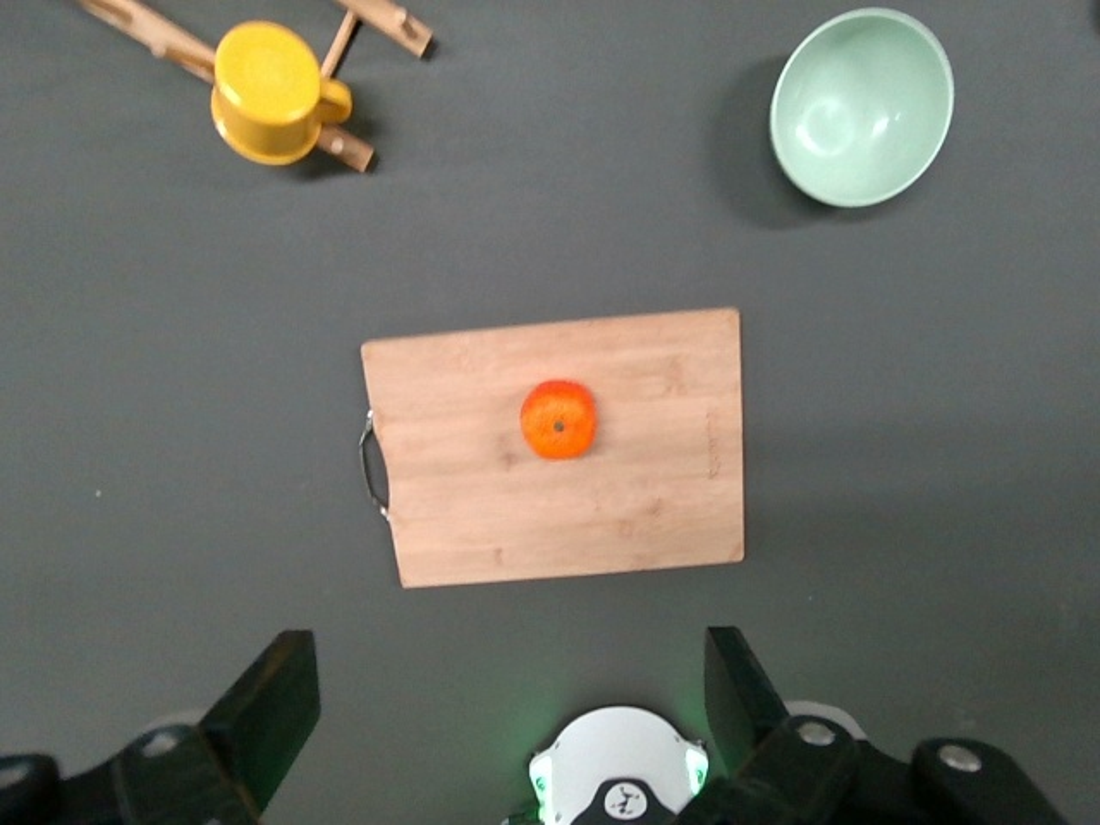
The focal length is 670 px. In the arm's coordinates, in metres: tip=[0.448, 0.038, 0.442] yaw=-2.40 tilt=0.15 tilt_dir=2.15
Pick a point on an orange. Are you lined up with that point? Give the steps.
Orange: at (559, 408)
Going straight down, the gripper lands at: (554, 378)
Offset right in the image ≈ 0.005 m
Offset up in the image ≈ -0.018 m
Image right, in the arm's axes = (cos(yaw), sin(yaw)) = (cos(-2.40), sin(-2.40)) = (-0.737, -0.675)
Image up, in the arm's axes = (-sin(yaw), cos(yaw)) = (0.675, -0.737)
Move = offset right × image right + offset up × image up = 0.005 × (-0.737, -0.675) + (-0.018) × (0.675, -0.737) = (-0.016, 0.010) m
New position = tip + move = (0.448, 0.038) + (-0.016, 0.010) = (0.432, 0.048) m
Length of the move = √((-0.016)² + 0.010²) = 0.019 m
Lined up (within 0.02 m)? 0.019 < 0.02, so yes
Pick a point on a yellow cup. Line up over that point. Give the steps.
Yellow cup: at (272, 102)
Going straight down, the gripper lands at: (554, 378)
Offset right in the image ≈ -0.184 m
Offset up in the image ≈ 0.206 m
Image right, in the arm's axes = (cos(yaw), sin(yaw)) = (cos(-2.40), sin(-2.40)) = (-0.737, -0.675)
Image up, in the arm's axes = (-sin(yaw), cos(yaw)) = (0.675, -0.737)
Move = offset right × image right + offset up × image up = -0.184 × (-0.737, -0.675) + 0.206 × (0.675, -0.737) = (0.275, -0.028) m
New position = tip + move = (0.448, 0.038) + (0.275, -0.028) = (0.723, 0.010) m
Length of the move = √(0.275² + (-0.028)²) = 0.276 m
Lined up to begin with (within 0.02 m)? 0.276 ≥ 0.02, so no
